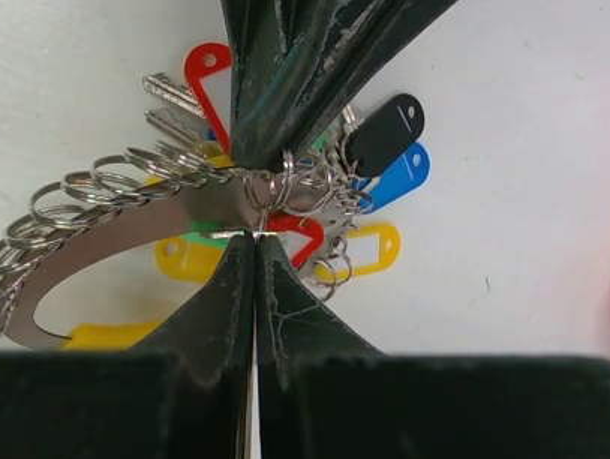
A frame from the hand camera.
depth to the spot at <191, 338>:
8 centimetres
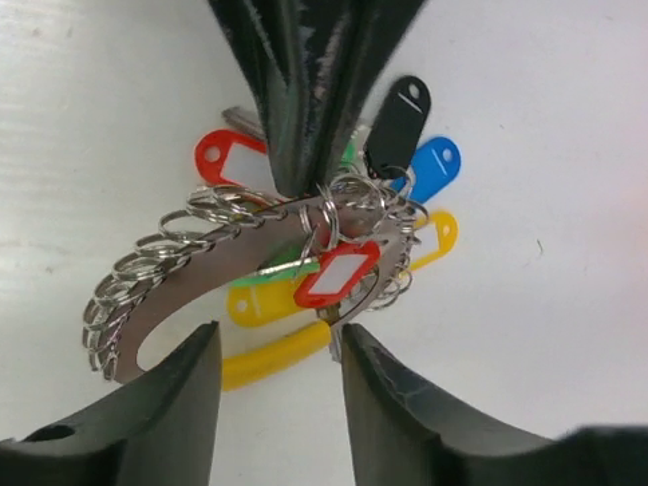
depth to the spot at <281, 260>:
16 centimetres
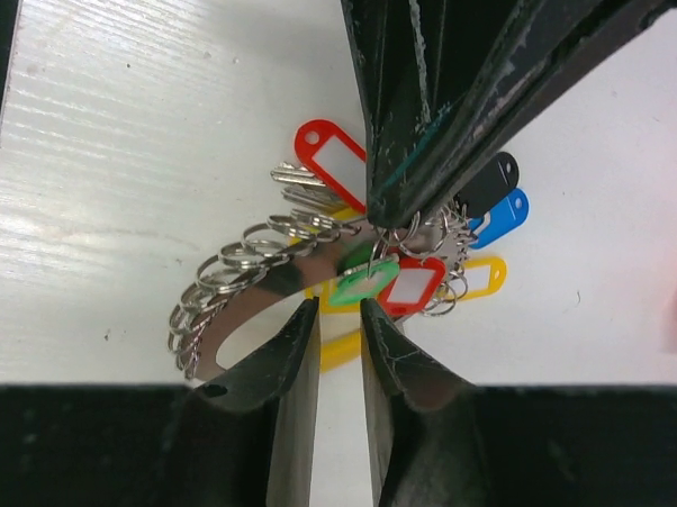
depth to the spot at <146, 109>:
16 centimetres
